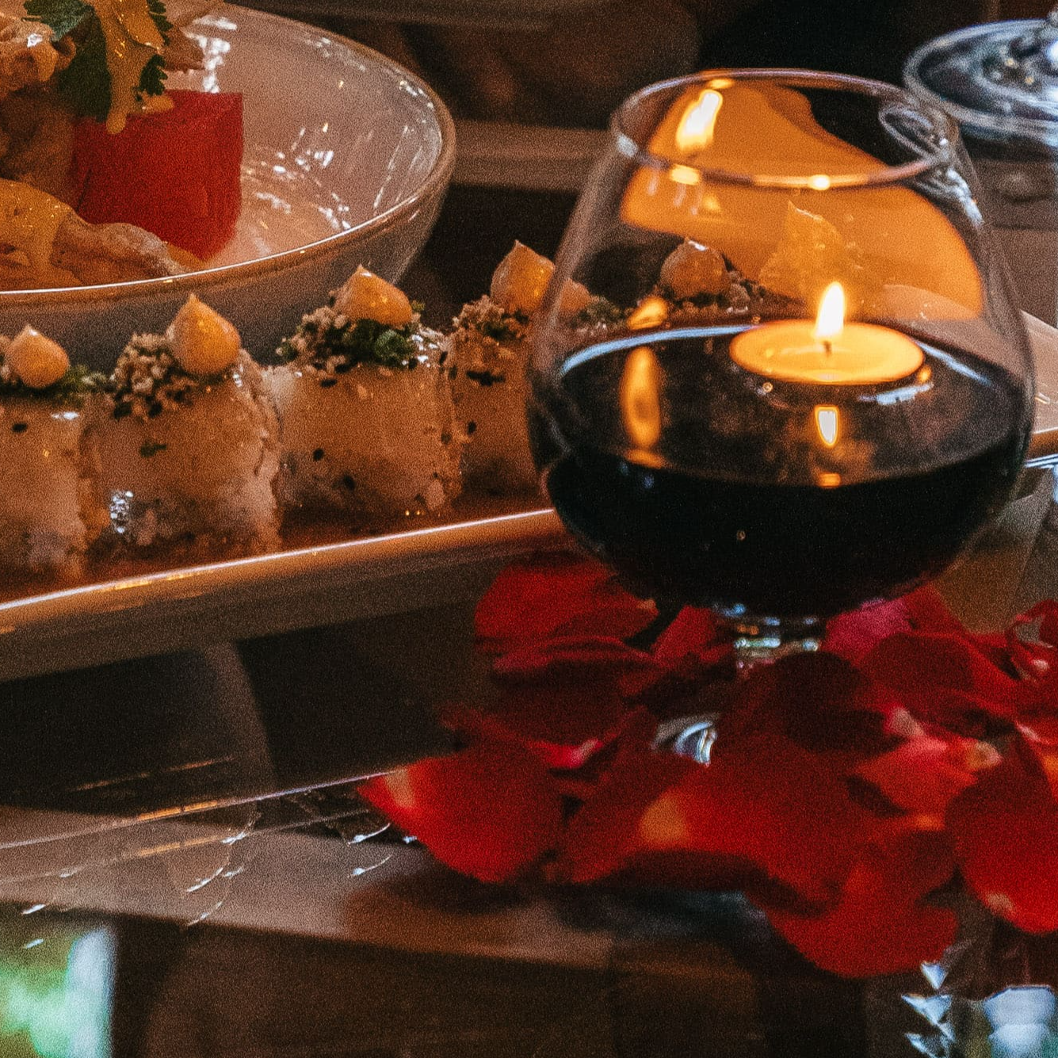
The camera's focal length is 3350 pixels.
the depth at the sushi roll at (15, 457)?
24.6 in
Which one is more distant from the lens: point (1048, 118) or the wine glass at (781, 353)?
point (1048, 118)
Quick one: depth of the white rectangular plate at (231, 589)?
24.3 in
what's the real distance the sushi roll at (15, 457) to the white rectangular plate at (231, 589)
1.9 in
